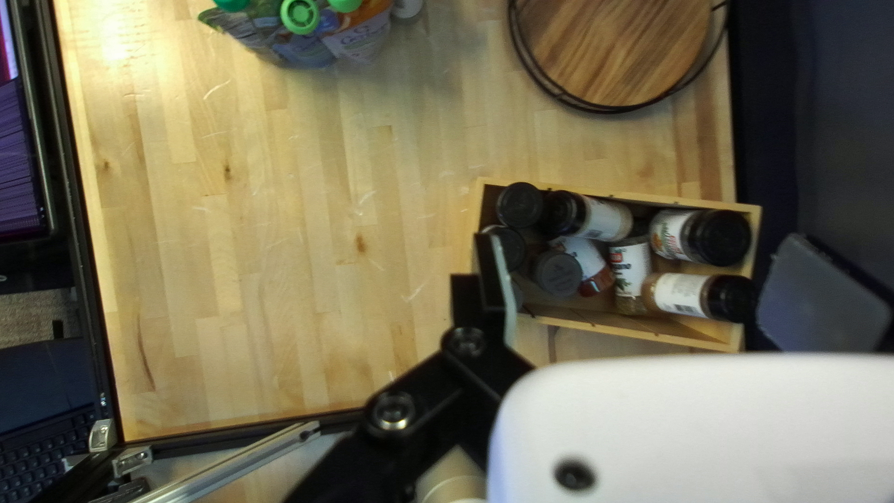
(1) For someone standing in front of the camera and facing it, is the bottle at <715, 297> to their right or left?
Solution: left
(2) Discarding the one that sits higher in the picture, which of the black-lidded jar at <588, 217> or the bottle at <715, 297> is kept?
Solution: the bottle
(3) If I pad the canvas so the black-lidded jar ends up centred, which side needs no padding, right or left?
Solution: left
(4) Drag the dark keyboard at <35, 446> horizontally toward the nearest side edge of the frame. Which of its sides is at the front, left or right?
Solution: left
